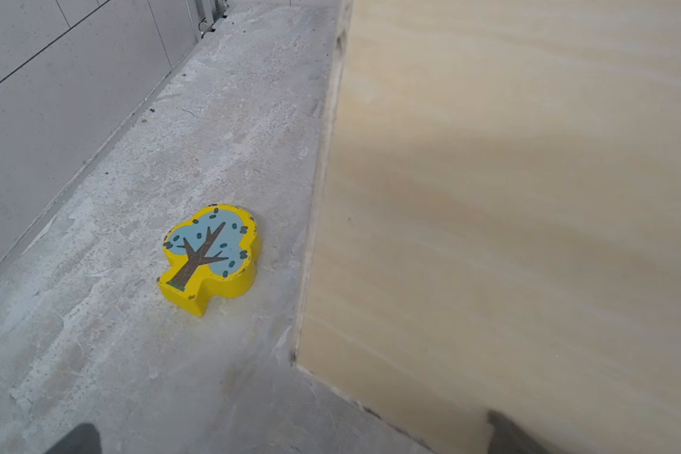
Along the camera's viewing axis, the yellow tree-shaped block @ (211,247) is 0.201 m out.
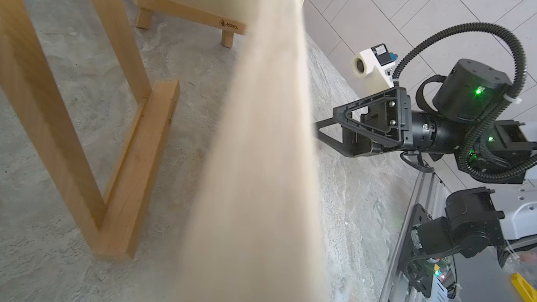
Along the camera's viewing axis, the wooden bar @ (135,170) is 0.240 m out.
